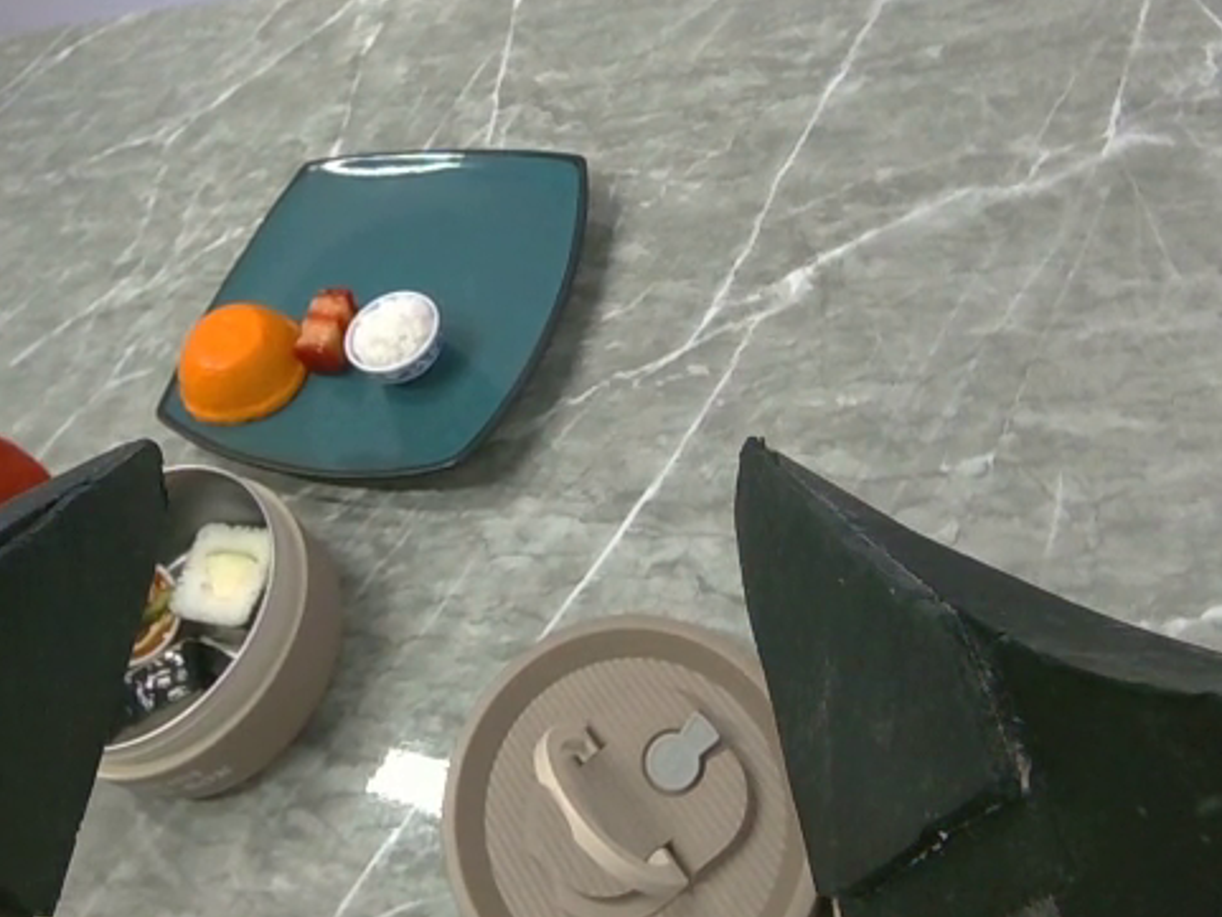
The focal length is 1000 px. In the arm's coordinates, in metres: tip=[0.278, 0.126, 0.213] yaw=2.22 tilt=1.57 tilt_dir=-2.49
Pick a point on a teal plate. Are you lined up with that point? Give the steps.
Teal plate: at (478, 229)
Where the gripper would land if lowered vertically: (711, 807)
Gap right in the picture: about -0.072 m
Gap up in the picture: about 0.263 m
Picture right, in the arm's axes = (cos(yaw), sin(yaw)) = (cos(2.22), sin(2.22)) = (-0.605, 0.797)
Picture up, in the arm's axes = (-sin(yaw), cos(yaw)) = (-0.797, -0.605)
Move = gap right * picture right + gap up * picture up = -0.072 * (-0.605, 0.797) + 0.263 * (-0.797, -0.605) = (-0.166, -0.216) m
Target = tip + move = (0.278, 0.126) + (-0.166, -0.216) = (0.112, -0.090) m
Distance to move = sqrt((-0.166)^2 + (-0.216)^2) = 0.272 m
Lined up (within 0.02 m)? 0.272 >= 0.02, so no
